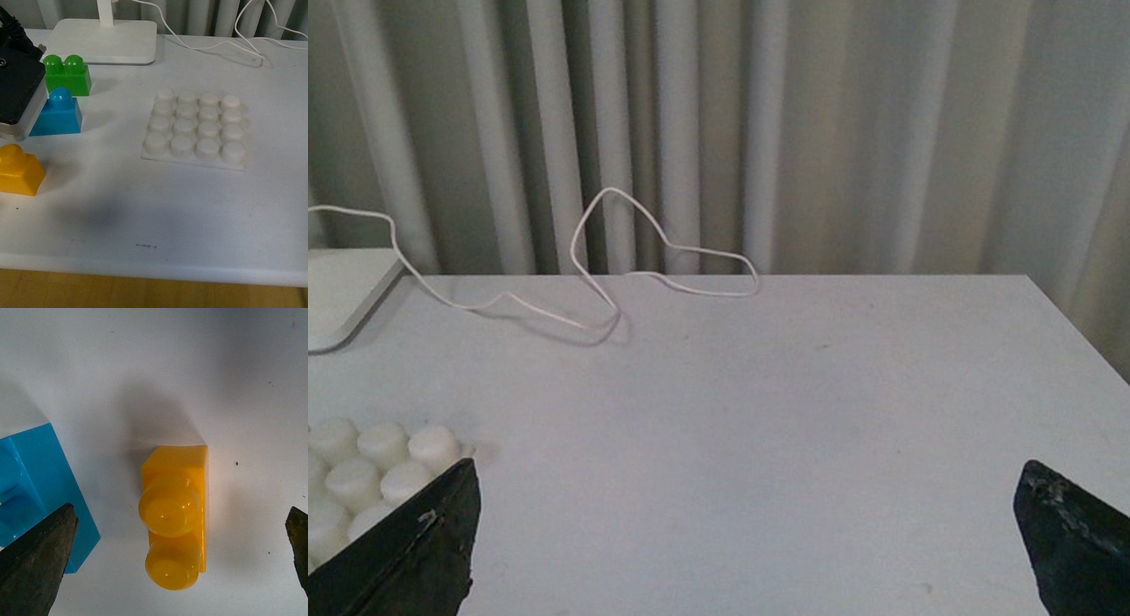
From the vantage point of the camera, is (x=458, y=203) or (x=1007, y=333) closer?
(x=1007, y=333)

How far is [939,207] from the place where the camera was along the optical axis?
0.631 meters

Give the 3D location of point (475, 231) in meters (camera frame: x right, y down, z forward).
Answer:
(-0.241, -0.076, 0.638)

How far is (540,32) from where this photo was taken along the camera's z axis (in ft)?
1.699

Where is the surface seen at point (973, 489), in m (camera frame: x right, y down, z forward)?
(0.143, 0.103, 0.376)

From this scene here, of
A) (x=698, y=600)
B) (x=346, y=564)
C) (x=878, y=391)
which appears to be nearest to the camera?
(x=346, y=564)

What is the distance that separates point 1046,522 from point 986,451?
13.26 inches

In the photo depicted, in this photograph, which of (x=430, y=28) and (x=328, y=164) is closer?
(x=430, y=28)

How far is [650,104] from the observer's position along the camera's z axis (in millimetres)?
571

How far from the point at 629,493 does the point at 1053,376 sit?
1.030 ft

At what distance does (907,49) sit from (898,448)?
13.50 inches

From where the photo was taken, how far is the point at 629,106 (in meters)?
0.568

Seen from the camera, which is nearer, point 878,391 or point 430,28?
point 878,391

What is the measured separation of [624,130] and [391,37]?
21.1cm

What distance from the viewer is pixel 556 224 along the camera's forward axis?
0.606 metres

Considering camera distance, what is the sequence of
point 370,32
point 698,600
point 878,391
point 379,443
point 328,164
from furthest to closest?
1. point 328,164
2. point 370,32
3. point 878,391
4. point 379,443
5. point 698,600

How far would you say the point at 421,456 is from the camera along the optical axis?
35.5 cm

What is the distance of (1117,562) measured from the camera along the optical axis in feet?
0.264

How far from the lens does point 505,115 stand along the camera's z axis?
562mm

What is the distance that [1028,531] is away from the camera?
9.8 centimetres

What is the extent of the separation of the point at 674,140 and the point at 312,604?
53.1 cm

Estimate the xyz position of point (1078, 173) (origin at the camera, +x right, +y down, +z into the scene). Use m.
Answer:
(0.316, -0.118, 0.598)

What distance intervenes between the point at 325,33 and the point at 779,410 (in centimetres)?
49.4
